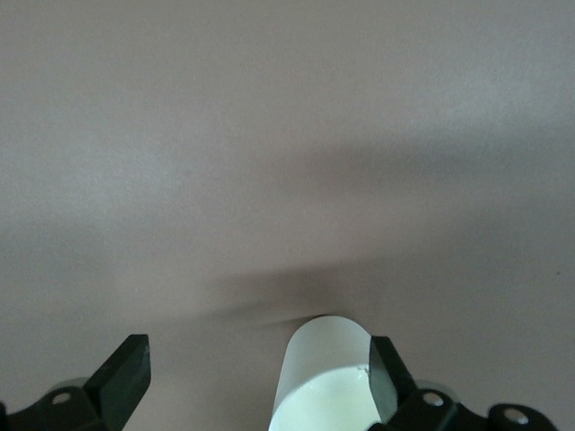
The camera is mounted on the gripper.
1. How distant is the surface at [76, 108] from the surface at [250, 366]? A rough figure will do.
Around 196 mm.
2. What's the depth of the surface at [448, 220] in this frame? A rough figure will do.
It's 236 mm away.
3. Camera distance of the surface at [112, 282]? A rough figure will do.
238 mm.
